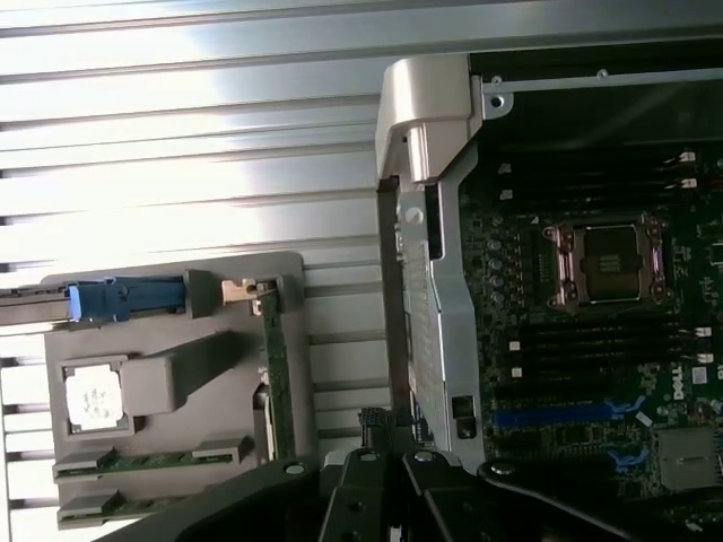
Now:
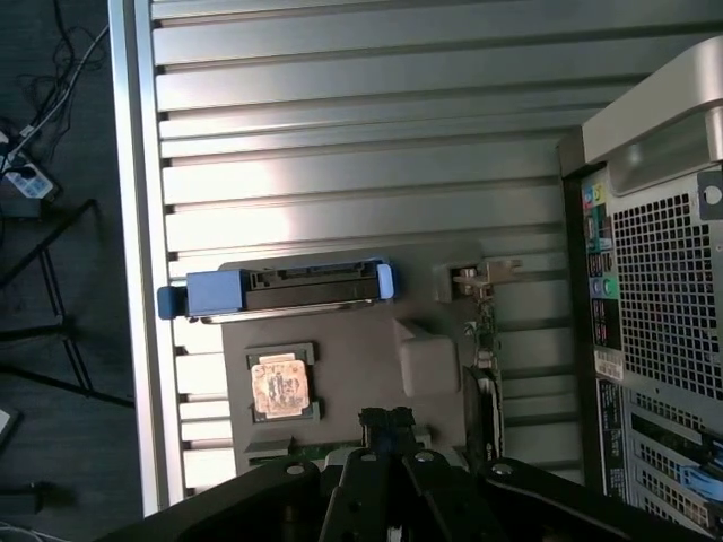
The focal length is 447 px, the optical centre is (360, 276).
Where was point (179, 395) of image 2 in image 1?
[4, 406]
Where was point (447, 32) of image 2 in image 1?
[272, 46]
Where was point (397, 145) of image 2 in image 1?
[222, 158]
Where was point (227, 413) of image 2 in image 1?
[50, 425]
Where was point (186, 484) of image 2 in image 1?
[10, 496]
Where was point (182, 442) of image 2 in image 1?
[7, 453]
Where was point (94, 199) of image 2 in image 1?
hidden
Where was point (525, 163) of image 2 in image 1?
[349, 175]
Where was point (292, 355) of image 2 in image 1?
[107, 366]
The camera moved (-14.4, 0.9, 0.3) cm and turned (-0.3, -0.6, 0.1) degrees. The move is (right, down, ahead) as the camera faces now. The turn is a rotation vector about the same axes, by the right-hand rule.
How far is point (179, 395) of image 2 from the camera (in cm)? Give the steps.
In image 1: (4, 406)
Lens distortion: small
With the camera's turn undone = (4, 406) rotated by (0.3, 0.6, -0.1) degrees = (12, 403)
Disparity in x = 12 − 179 = -167 px
Pixels from centre = 12 − 360 = -348 px
Depth = (focal length × move right − pixels from centre × move ahead) / disparity = (447 × (-14.4) − (-348) × 0.3) / (-167) = (-6436.8 − (-104.4)) / (-167) = -6332.4 / (-167) = 37.9 cm
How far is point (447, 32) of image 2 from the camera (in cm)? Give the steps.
In image 1: (272, 46)
Lens distortion: small
With the camera's turn undone = (272, 46) rotated by (0.3, 0.6, -0.1) degrees = (276, 44)
Disparity in x = 276 − 447 = -171 px
Pixels from centre = 276 − 360 = -84 px
Depth = (focal length × move right − pixels from centre × move ahead) / disparity = (447 × (-14.4) − (-84) × 0.3) / (-171) = (-6436.8 − (-25.2)) / (-171) = -6411.6 / (-171) = 37.5 cm
